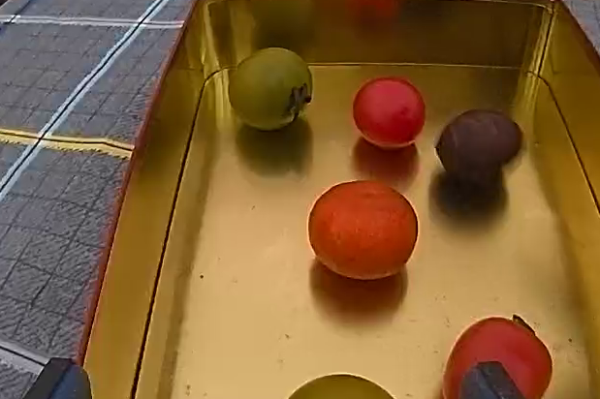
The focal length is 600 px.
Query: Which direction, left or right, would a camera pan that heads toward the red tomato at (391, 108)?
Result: right
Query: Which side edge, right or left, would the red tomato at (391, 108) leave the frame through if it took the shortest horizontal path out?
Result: right
